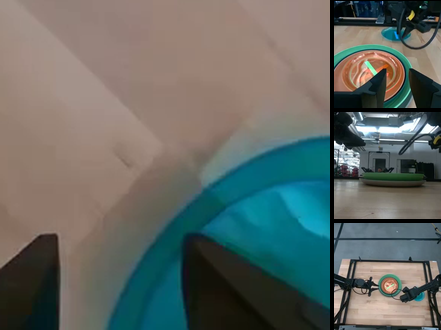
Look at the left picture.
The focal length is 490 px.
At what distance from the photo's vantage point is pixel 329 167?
180mm

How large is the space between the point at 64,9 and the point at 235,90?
0.194 ft

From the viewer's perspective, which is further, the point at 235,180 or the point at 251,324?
the point at 235,180

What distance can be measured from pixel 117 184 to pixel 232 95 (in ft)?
0.150

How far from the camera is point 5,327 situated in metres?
0.060

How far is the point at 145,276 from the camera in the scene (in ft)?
0.526

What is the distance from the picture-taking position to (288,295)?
0.077 m

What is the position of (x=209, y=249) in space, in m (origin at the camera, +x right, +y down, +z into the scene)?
(0.008, 0.016, 0.097)

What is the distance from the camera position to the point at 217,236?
0.168 meters

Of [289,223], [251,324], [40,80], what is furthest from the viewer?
[289,223]

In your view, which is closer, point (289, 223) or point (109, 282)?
point (109, 282)

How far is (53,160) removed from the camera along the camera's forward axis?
143mm

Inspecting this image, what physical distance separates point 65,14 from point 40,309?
94 millimetres

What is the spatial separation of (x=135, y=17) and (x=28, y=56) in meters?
0.034

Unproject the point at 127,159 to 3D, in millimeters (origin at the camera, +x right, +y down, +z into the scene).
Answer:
(-12, -2, 152)

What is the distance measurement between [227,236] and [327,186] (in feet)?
0.131

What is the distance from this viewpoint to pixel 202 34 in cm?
15.4

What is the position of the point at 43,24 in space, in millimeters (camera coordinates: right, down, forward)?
(-34, -39, 135)

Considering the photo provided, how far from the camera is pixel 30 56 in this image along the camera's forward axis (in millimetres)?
135

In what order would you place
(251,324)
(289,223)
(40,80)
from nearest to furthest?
(251,324) → (40,80) → (289,223)

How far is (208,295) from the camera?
0.315ft

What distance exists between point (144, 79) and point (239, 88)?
0.032 metres
